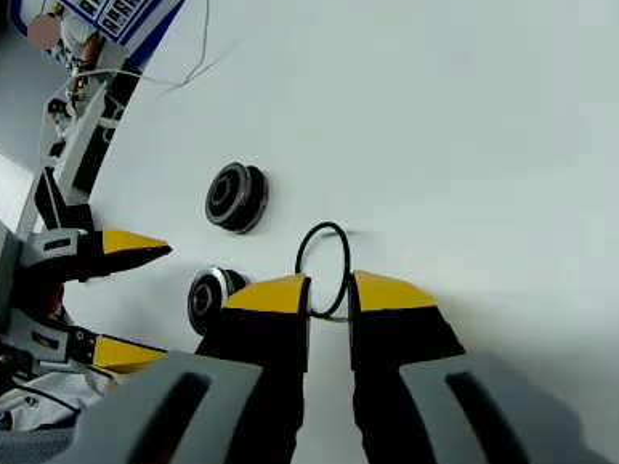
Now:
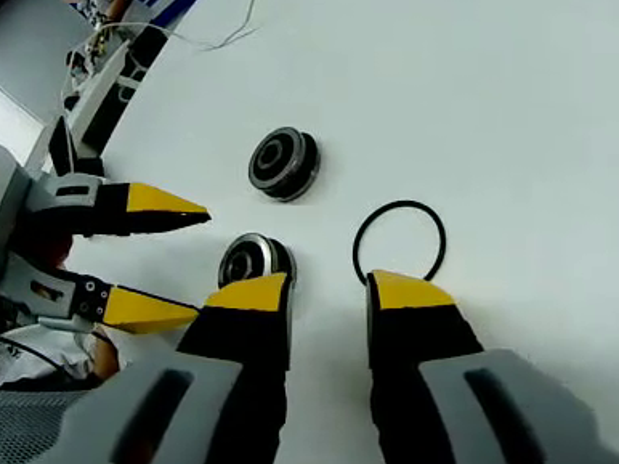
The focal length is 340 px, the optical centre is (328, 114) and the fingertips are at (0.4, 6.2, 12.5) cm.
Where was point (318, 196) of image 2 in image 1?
[270, 224]
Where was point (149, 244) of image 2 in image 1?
[129, 281]
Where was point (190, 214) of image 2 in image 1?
[155, 248]
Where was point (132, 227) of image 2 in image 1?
[112, 267]
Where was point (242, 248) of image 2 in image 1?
[203, 281]
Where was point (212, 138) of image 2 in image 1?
[178, 177]
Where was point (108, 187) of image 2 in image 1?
[85, 236]
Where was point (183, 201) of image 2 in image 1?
[149, 239]
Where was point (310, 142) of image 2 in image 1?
[256, 174]
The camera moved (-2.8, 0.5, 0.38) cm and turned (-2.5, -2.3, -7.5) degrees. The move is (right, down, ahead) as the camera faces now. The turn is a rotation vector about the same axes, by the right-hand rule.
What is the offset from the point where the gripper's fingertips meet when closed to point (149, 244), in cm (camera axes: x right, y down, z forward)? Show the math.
In image 1: (129, 281)
Lens distortion: too large to triangulate
Estimated depth ≈ 26.6 cm
Right of the camera ≈ -16.5 cm
Down from the camera ≈ 12.0 cm
From the fingertips = (right, down, depth) - fingertips = (-16.5, 12.0, 26.6) - (0.4, 6.2, 12.5) = (-16.9, 5.8, 14.1) cm
Is that point where the fingertips would close? no
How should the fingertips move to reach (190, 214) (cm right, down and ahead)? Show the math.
In image 1: (155, 248)
Lens distortion: too large to triangulate
Estimated depth ≈ 16.7 cm
Right of the camera ≈ -7.5 cm
Down from the camera ≈ 5.3 cm
From the fingertips = (right, down, depth) - fingertips = (-7.5, 5.3, 16.7) - (0.4, 6.2, 12.5) = (-7.9, -0.9, 4.2) cm
Is that point where the fingertips would close? no
